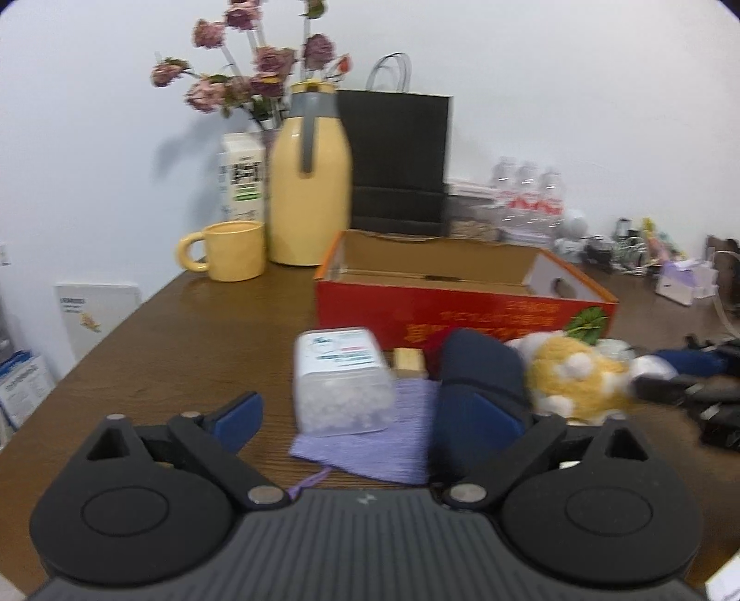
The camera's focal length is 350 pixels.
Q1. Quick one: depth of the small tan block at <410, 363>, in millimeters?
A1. The depth is 286 mm.

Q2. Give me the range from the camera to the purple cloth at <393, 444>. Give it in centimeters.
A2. The camera is 21.9 cm from the purple cloth at <393, 444>.

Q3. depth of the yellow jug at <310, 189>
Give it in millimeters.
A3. The camera is 512 mm from the yellow jug at <310, 189>.

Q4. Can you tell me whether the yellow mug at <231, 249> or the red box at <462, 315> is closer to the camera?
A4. Looks like the red box.

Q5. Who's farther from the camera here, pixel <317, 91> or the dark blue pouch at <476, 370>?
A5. Pixel <317, 91> is further away.

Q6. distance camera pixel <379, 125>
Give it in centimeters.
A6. The depth is 60.6 cm.

